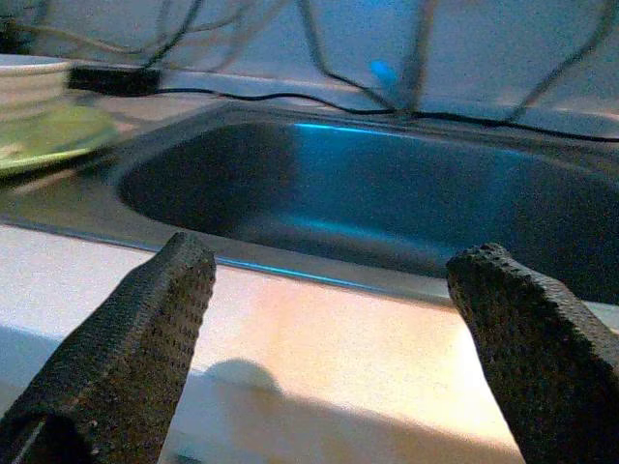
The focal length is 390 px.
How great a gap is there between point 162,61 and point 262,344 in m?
0.616

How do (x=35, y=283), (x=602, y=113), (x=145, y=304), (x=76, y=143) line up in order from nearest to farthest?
(x=145, y=304), (x=35, y=283), (x=76, y=143), (x=602, y=113)

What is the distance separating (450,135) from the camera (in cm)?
51.3

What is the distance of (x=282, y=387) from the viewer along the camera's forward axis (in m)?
0.129

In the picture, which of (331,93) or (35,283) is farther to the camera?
(331,93)

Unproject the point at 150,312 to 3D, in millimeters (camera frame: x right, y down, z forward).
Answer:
(-27, 15, 67)

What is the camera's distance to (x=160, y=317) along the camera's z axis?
69 mm

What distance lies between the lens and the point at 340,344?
14.6 centimetres

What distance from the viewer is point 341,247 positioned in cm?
56.2

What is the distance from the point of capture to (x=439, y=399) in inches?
4.97

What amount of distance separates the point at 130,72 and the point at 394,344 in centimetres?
62.4

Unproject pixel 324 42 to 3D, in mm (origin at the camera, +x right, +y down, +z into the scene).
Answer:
(28, -272, 570)

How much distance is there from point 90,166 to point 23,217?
0.097 metres

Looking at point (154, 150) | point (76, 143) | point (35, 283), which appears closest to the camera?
point (35, 283)

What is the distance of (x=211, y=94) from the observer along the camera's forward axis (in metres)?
0.622

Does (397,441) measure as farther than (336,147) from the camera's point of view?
No

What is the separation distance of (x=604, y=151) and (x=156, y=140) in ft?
1.756

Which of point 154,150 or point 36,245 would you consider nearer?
point 36,245

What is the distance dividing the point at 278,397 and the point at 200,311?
55 millimetres

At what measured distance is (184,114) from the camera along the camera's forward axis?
0.521 metres

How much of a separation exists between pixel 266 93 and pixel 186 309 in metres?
0.588

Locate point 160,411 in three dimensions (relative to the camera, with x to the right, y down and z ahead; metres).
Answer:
(-0.026, 0.033, 0.070)

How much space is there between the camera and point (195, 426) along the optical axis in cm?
14.9
